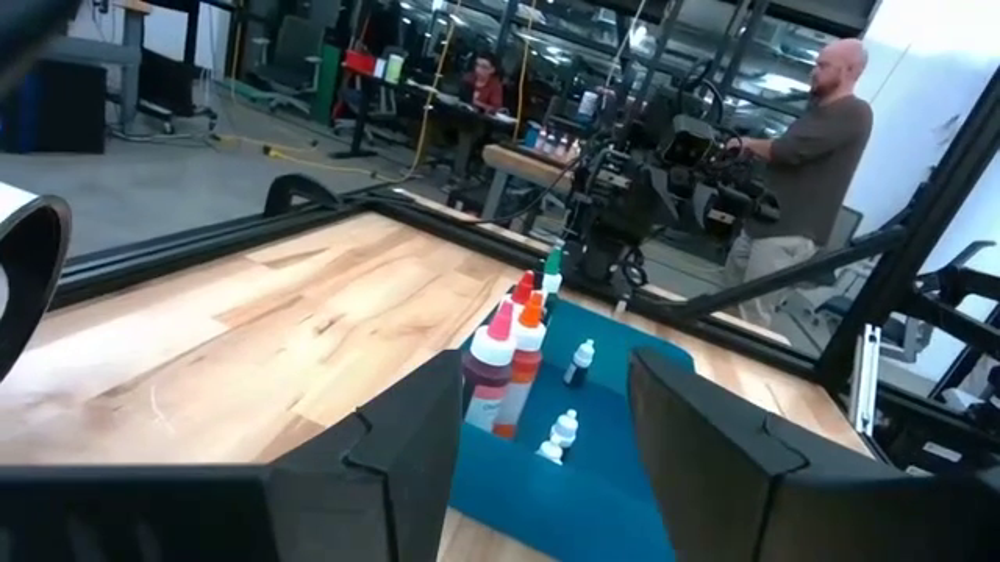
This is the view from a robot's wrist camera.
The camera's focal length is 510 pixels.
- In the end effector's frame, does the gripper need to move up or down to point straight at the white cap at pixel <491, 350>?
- Down
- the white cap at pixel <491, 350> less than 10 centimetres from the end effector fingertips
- No
